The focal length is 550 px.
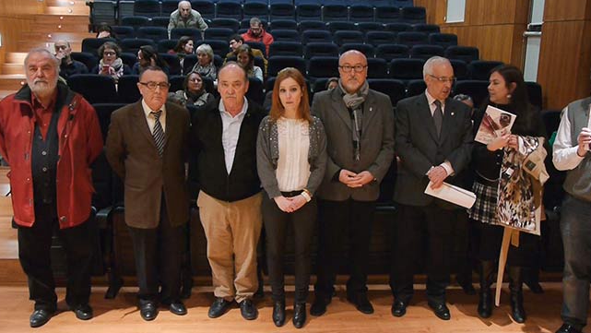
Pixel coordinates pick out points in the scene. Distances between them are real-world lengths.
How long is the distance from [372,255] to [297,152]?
0.89 meters

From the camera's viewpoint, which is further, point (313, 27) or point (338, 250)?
point (313, 27)

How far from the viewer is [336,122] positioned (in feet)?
7.89

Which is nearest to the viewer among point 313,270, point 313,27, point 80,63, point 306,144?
point 306,144

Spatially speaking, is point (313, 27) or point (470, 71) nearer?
point (470, 71)

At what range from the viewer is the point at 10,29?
609 cm

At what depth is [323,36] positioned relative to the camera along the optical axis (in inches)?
246

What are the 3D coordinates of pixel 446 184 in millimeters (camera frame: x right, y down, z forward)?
(657, 76, 2352)

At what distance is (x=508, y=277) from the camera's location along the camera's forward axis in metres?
2.72

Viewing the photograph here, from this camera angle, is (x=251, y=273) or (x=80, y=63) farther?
(x=80, y=63)

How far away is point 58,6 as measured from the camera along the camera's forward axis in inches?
299

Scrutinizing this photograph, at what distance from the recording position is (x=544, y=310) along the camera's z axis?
263 centimetres

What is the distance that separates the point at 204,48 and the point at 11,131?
2.19m

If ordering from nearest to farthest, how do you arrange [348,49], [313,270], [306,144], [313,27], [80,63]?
[306,144] < [313,270] < [80,63] < [348,49] < [313,27]

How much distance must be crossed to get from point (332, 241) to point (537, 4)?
370cm

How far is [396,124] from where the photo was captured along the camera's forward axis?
2.48 m

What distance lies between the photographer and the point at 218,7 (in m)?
7.25

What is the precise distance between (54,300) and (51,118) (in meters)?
0.84

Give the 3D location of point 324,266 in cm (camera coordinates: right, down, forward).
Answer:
(13, 46, 255)

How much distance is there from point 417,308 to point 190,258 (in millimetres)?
1167

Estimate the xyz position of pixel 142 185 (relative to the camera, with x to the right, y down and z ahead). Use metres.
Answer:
(-0.66, 0.08, 2.41)

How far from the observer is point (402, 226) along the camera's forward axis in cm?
252

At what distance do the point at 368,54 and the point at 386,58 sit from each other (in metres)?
0.20
